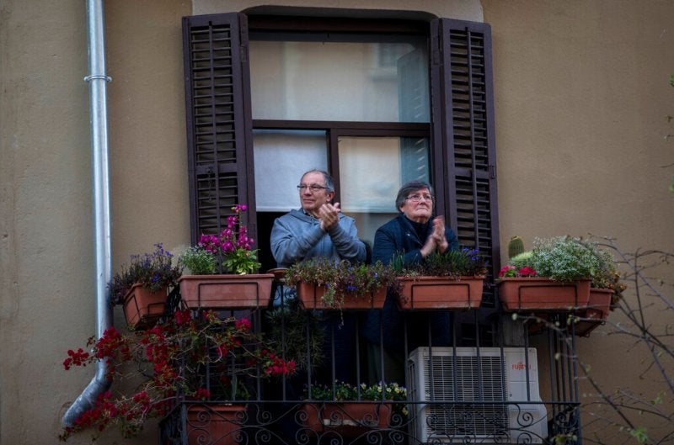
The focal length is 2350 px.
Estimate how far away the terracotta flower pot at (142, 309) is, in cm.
1291.2
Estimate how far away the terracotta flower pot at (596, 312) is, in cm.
1319.4
